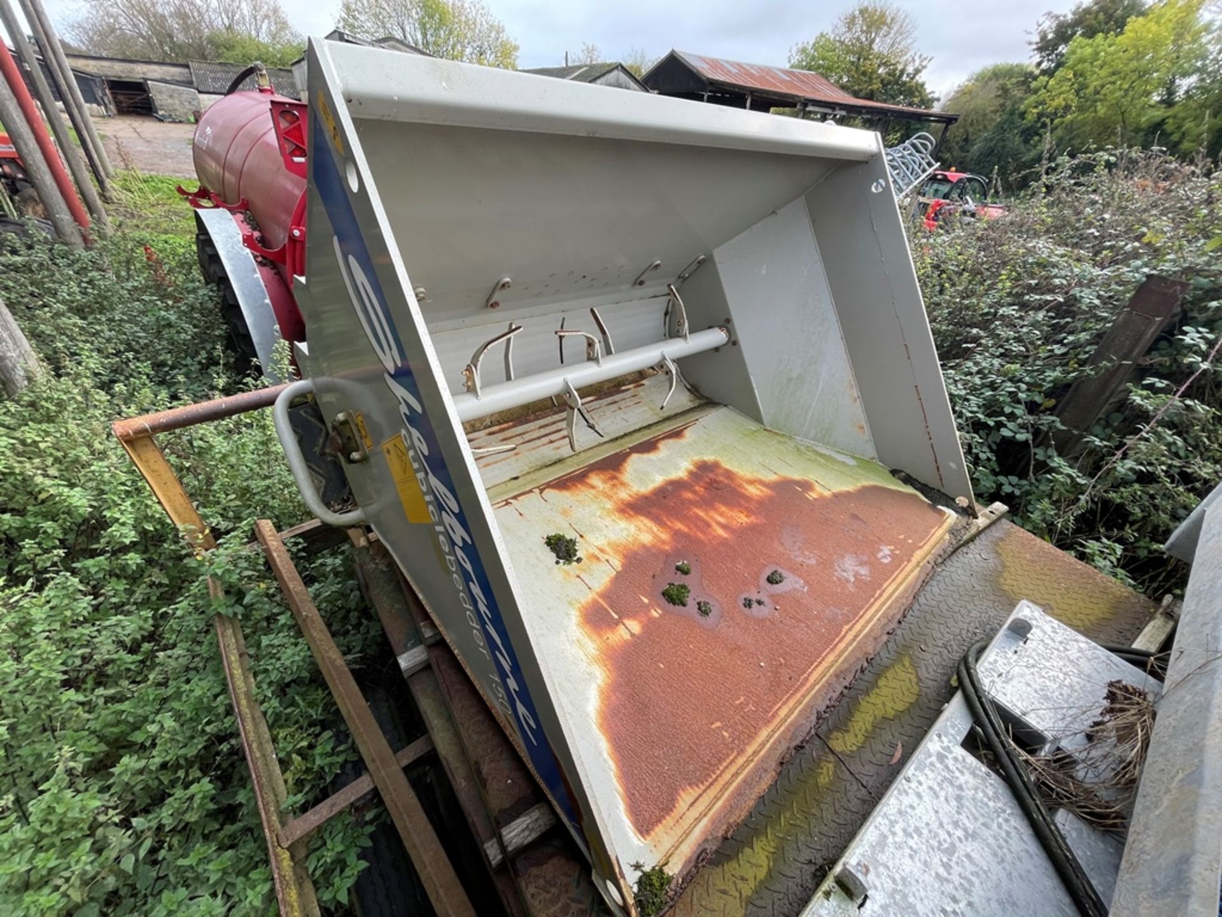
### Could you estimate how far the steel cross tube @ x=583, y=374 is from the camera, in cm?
288.4 centimetres.

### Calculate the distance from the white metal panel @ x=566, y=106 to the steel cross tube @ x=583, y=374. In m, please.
1.277 metres.

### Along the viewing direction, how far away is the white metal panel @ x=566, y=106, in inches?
70.7 inches.

